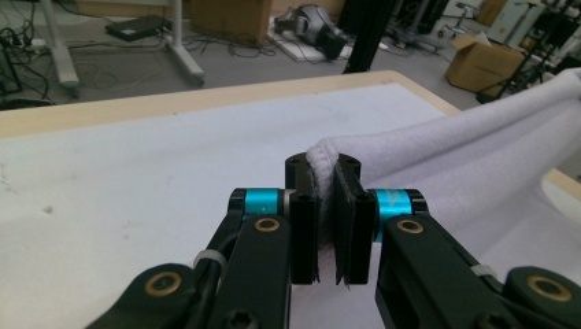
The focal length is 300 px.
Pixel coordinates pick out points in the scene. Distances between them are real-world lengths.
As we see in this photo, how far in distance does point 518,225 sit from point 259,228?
0.347 m

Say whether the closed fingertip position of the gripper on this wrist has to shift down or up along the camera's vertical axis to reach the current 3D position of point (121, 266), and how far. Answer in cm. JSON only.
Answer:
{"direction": "down", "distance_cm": 5.8}

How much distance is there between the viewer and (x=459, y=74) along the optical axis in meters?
2.481

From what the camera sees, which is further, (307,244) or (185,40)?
(185,40)

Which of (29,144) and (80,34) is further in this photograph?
(80,34)

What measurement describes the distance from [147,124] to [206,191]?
107mm

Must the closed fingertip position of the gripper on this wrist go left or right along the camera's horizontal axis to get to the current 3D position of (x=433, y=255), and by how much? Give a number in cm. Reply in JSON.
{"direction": "right", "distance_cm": 1.9}

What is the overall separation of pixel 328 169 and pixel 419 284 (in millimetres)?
45

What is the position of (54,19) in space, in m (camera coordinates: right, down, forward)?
(-1.127, -0.689, 1.406)

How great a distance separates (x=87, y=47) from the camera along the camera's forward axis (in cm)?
167.6

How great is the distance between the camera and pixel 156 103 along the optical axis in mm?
349

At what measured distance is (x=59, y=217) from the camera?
0.667ft

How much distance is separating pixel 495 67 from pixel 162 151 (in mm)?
2827

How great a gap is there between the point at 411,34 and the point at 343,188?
12.216 feet

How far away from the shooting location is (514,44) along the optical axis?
3.131 meters

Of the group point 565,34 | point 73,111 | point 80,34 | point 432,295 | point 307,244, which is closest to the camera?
point 432,295

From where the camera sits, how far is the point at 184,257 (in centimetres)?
20.2

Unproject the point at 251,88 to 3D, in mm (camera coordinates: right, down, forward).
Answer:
(-57, -111, 434)

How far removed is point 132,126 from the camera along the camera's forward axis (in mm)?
290

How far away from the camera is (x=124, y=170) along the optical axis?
0.247 m

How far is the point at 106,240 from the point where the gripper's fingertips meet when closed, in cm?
16.4

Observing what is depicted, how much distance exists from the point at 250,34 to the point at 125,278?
2.210 metres

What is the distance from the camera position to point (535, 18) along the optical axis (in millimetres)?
2952

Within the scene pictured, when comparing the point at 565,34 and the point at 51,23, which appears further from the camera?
the point at 565,34

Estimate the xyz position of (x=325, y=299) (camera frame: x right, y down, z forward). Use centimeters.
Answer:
(2.4, 9.2, 20.2)

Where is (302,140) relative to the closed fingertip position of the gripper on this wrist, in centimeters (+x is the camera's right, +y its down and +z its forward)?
(0.3, -3.4, 22.0)

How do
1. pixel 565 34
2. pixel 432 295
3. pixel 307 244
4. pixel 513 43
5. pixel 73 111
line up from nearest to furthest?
pixel 432 295, pixel 307 244, pixel 73 111, pixel 565 34, pixel 513 43
